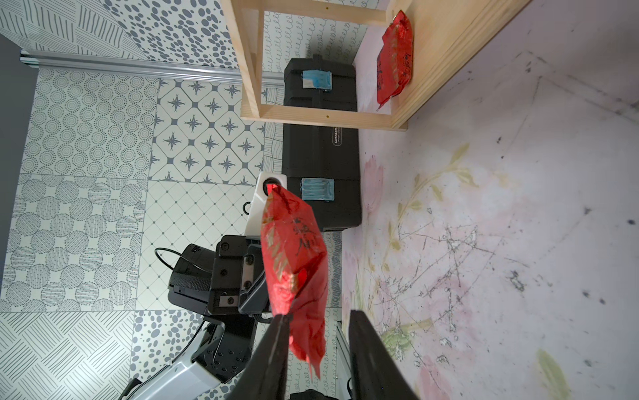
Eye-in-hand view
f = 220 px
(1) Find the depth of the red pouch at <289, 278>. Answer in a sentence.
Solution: In camera coordinates, the red pouch at <289, 278> has a depth of 9 cm.
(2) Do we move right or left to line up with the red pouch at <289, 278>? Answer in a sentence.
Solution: The red pouch at <289, 278> lies to the gripper's left.
